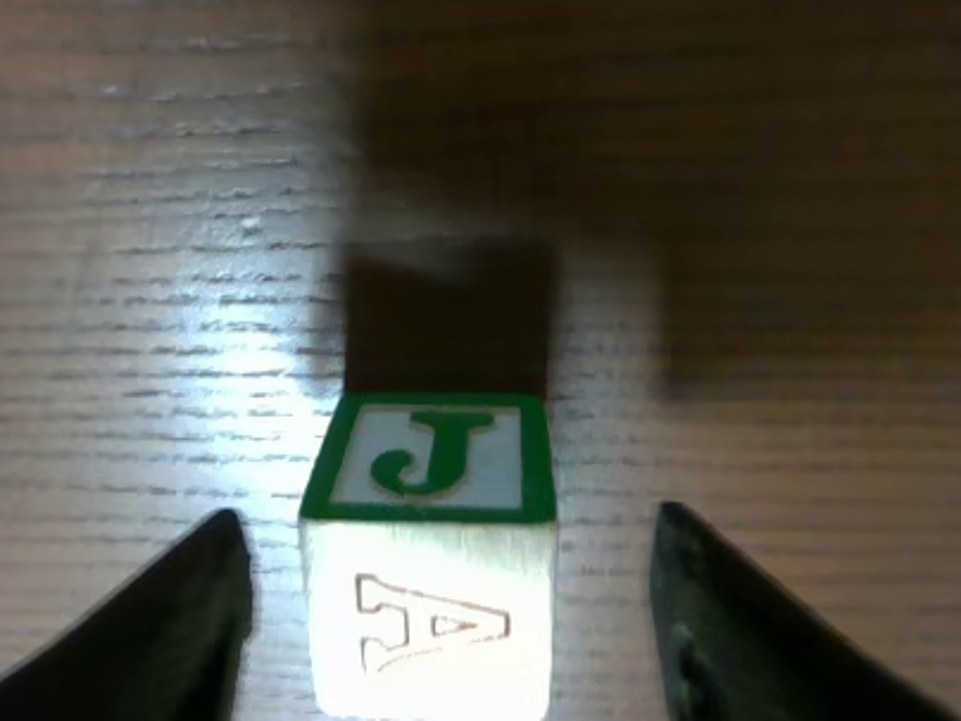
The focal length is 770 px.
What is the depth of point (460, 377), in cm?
11.2
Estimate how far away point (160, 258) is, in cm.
10.8
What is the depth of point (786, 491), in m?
0.117
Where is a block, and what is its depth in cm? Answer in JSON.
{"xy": [429, 508], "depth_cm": 8.9}
